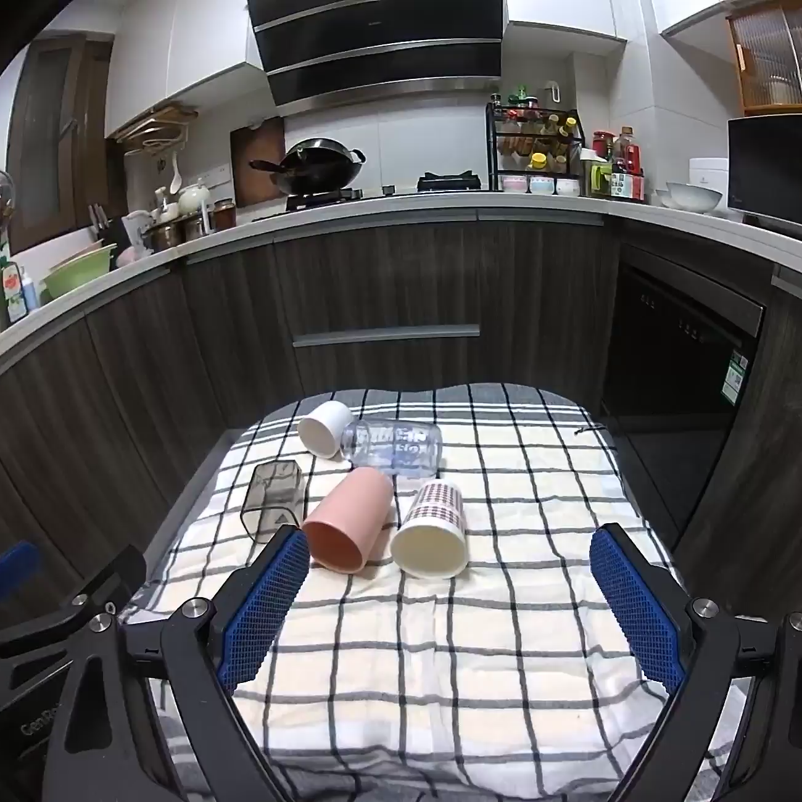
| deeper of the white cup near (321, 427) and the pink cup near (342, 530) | The white cup |
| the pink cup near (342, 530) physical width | 67 mm |
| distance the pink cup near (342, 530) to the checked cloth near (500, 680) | 195 mm |
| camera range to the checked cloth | 262 mm |
